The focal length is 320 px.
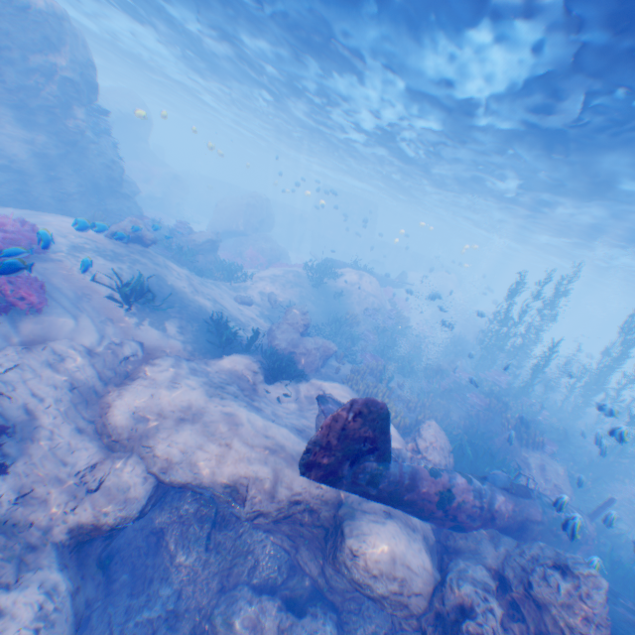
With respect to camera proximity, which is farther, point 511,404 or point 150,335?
point 511,404

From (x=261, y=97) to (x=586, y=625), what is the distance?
31.0 metres

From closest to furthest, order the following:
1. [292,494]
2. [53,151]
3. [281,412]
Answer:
[292,494]
[281,412]
[53,151]

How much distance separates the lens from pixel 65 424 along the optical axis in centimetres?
703

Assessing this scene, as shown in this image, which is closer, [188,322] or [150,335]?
[150,335]

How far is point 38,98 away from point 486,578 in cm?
2258

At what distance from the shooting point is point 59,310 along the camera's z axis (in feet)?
26.8

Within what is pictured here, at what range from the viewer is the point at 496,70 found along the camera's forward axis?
10.8m

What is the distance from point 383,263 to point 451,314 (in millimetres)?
12367

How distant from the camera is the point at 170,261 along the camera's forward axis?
14203 mm

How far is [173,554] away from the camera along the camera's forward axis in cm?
788

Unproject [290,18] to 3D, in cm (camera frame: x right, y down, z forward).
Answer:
(-109, -1192, 1265)

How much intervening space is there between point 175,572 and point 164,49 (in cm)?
3058

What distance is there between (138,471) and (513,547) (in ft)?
27.2

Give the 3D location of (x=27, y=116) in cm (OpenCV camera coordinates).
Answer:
(-1289, -892, 1410)

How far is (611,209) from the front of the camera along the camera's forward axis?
1839 centimetres

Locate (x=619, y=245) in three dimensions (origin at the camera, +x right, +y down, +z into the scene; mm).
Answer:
(23432, -5579, 24625)

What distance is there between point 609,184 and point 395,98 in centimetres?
1121

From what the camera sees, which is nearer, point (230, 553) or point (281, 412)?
point (230, 553)

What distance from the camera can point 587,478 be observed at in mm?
14570

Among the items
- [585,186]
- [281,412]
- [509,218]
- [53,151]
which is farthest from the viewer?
[509,218]

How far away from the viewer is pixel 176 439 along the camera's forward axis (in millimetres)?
7258

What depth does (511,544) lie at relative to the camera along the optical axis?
707cm
